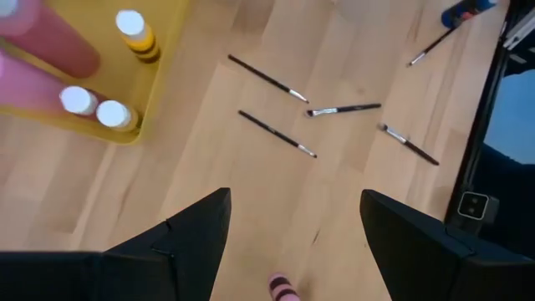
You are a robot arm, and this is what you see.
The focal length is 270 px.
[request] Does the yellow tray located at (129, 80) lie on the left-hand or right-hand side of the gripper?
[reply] Confirmed: left.
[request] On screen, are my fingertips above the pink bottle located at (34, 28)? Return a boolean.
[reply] False.
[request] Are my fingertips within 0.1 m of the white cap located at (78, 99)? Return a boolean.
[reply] false
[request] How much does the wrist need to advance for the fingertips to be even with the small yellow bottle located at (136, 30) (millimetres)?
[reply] Roughly 211 mm ahead of the tips.
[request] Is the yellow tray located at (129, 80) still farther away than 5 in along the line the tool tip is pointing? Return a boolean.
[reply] true
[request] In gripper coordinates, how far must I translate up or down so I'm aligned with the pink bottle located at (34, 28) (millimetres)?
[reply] Move the gripper 78 mm up.
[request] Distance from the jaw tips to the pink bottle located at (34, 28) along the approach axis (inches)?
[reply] 6 in in the pointing direction.
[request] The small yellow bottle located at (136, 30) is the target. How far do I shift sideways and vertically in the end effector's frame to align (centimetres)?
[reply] Shift 15 cm left and 8 cm up.
